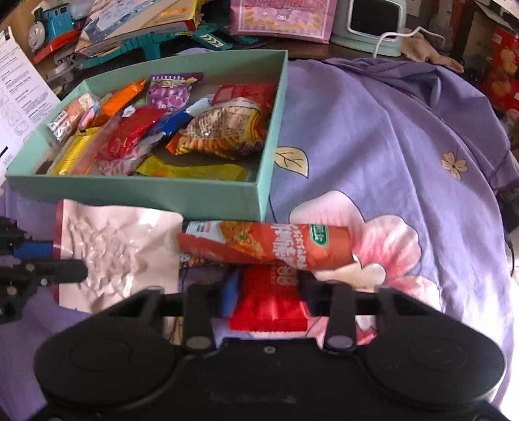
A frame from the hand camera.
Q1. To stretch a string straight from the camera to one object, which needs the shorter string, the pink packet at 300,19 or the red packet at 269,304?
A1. The red packet.

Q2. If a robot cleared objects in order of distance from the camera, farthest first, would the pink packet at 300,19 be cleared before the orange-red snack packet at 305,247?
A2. Yes.

